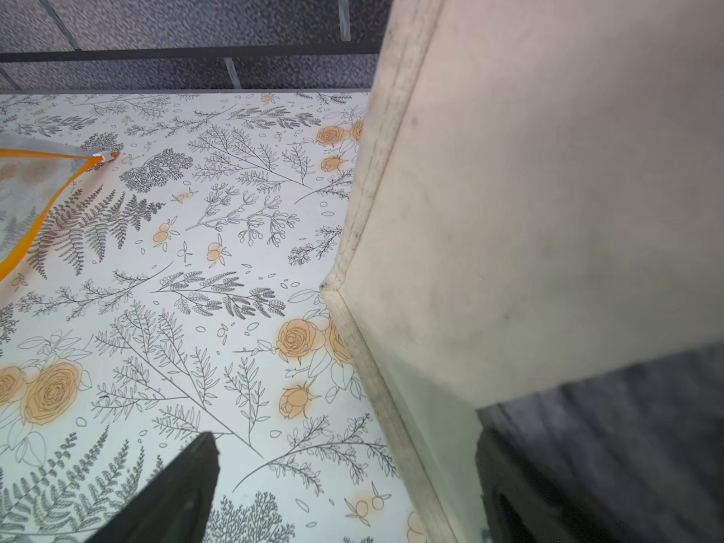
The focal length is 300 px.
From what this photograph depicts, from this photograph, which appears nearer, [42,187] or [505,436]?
[505,436]

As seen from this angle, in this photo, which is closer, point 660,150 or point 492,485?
point 660,150

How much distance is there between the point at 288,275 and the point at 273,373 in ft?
0.23

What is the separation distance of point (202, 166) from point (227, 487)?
0.885ft

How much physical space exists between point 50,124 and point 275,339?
416mm

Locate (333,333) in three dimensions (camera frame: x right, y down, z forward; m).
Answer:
(-0.020, 0.041, 0.214)

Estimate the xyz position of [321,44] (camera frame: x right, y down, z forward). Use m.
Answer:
(-0.050, -0.256, 0.366)

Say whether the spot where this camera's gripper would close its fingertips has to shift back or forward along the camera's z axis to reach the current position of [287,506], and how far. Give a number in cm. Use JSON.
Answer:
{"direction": "forward", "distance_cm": 7.2}

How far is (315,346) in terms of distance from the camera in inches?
8.27

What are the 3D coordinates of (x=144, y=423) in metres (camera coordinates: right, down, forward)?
(-0.142, 0.093, 0.188)

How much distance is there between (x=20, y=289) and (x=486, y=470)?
0.36 m

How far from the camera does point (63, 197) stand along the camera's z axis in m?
0.29

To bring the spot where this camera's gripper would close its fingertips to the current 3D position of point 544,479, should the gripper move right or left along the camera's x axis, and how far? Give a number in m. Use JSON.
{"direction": "right", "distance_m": 0.050}

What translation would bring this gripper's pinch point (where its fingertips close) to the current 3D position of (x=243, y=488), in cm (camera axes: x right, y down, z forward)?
(-6.3, 6.6, 7.6)

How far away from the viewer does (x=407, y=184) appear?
0.368ft

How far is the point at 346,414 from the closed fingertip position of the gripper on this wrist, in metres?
0.10

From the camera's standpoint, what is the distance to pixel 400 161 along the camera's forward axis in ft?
0.37

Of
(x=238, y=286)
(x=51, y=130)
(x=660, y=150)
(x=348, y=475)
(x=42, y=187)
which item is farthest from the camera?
(x=51, y=130)

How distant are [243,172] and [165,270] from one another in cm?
11.5

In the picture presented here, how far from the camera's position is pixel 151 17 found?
1.168 ft

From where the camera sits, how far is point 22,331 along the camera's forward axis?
0.22 m

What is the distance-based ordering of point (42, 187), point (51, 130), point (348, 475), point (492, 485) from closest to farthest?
1. point (492, 485)
2. point (348, 475)
3. point (42, 187)
4. point (51, 130)

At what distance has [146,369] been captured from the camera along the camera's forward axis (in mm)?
205

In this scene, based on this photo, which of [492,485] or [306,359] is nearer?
[492,485]

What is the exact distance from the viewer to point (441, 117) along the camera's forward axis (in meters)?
0.09

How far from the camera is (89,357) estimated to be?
0.21 metres

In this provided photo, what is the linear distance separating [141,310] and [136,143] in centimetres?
20.7
